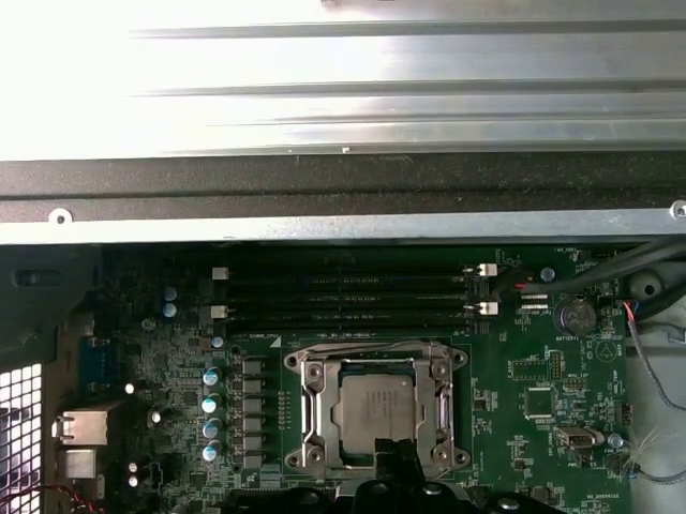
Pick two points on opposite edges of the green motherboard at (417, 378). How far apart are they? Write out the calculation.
Real size ≈ 30.2 cm
Edges: (88, 378), (625, 379)
Size in the image = sqrt((625 - 88)^2 + (379 - 378)^2) = 537 px
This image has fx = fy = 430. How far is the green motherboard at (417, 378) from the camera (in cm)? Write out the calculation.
Depth = focal length * real size / size in the image = 430 * 30.2 / 537 = 24.2 cm
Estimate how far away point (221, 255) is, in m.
0.242
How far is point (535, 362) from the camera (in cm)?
23.9
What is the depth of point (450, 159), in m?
0.092
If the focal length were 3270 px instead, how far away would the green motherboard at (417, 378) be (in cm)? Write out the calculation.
Depth = focal length * real size / size in the image = 3270 * 30.2 / 537 = 183.9 cm
